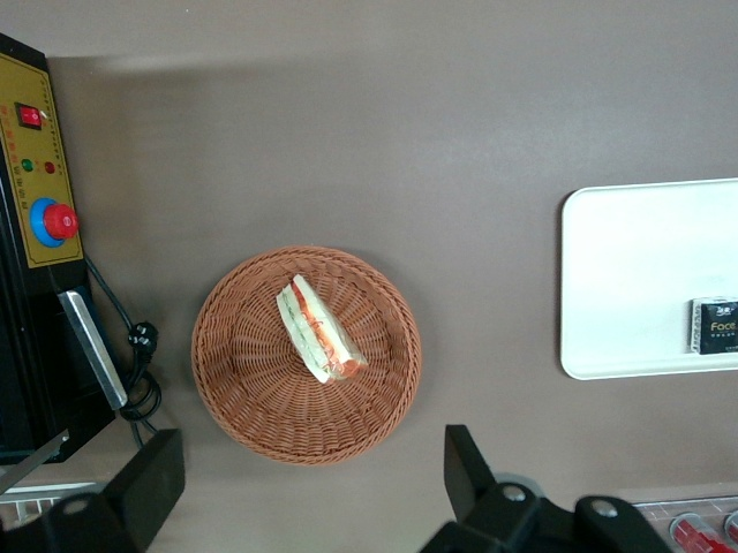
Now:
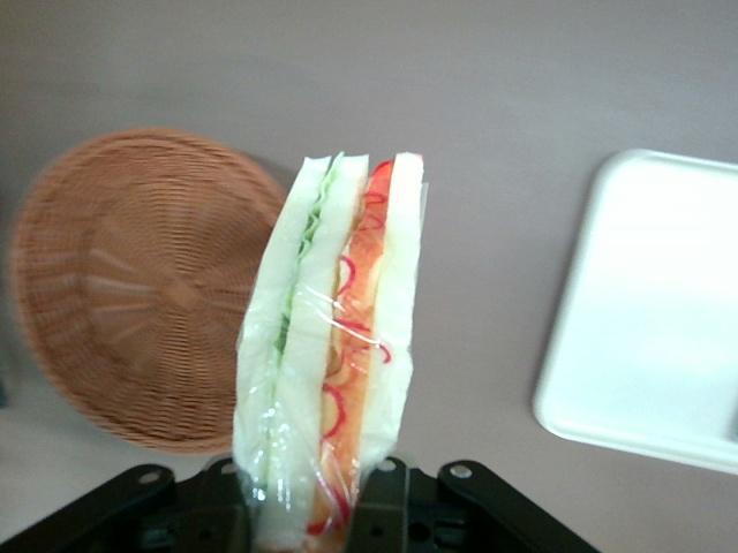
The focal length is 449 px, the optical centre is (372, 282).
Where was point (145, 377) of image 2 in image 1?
[291, 418]
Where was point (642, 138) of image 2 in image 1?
[580, 181]
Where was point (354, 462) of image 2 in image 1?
moved
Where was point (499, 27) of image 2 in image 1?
[479, 136]
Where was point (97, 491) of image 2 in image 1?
on the gripper
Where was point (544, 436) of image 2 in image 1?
[573, 381]
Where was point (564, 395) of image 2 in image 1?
[577, 351]
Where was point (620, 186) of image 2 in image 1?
[575, 212]
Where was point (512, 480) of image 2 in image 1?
[559, 419]
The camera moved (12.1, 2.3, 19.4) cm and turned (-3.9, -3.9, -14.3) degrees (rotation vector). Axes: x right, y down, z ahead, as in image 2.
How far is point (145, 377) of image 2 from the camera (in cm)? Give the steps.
Match in image 1: (291, 418)
Lens distortion: small
Without the rotation = (291, 418) rotated by (3.9, 3.9, 14.3) degrees = (297, 365)
Parallax in x = 297 - 145 = 152 px
Pixels from centre = 297 - 372 = -75 px
Depth = (focal length * move right - pixels from centre * move ahead) / parallax = (449 * 12.1 - (-75) * 19.4) / 152 = (5432.9 - (-1455)) / 152 = 6887.9 / 152 = 45.3 cm
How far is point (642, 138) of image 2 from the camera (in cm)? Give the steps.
Match in image 1: (580, 181)
Lens distortion: small
Without the rotation = (580, 181) rotated by (3.9, 3.9, 14.3) degrees = (645, 206)
Parallax in y = 206 - 138 = 68 px
Pixels from centre = 206 - 282 = -76 px
Depth = (focal length * move down - pixels from centre * move ahead) / parallax = (449 * 2.3 - (-76) * 19.4) / 68 = (1032.7 - (-1474.4)) / 68 = 2507.1 / 68 = 36.9 cm
